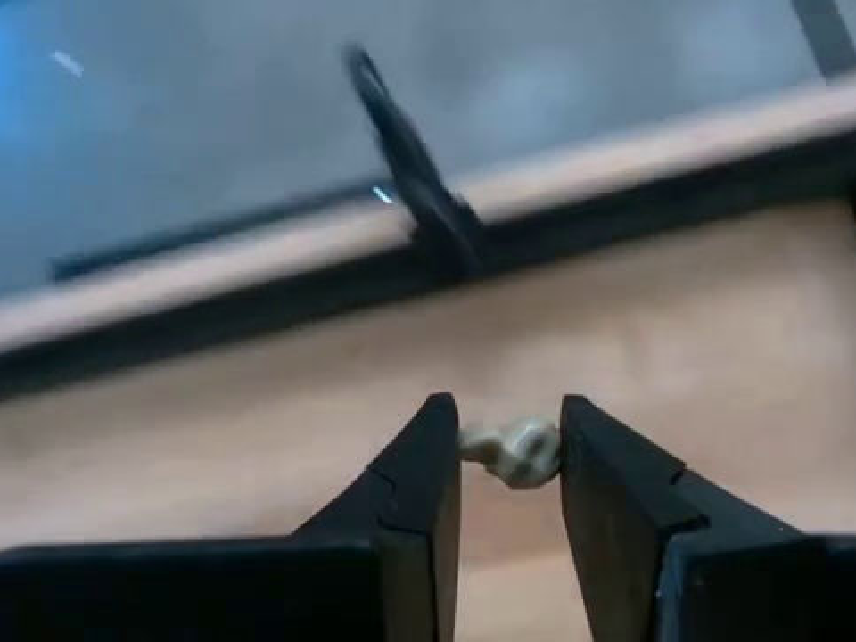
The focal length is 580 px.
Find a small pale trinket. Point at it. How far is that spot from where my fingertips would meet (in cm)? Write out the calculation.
Where the fingertips would meet: pixel (522, 418), depth ≈ 10.9 cm
Small pale trinket: pixel (512, 450), depth ≈ 10.2 cm
Ahead = object depth − fingertip depth = 10.2 − 10.9 = -0.7 cm
Right of the fingertips ≈ -0.2 cm
Down from the fingertips ≈ 0.4 cm
Total distance = √(ahead² + right² + down²) = √((-0.7)² + (-0.2)² + 0.4²) = 0.8 cm
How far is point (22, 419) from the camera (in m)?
0.235
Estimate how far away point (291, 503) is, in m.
0.212
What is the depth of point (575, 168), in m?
0.202
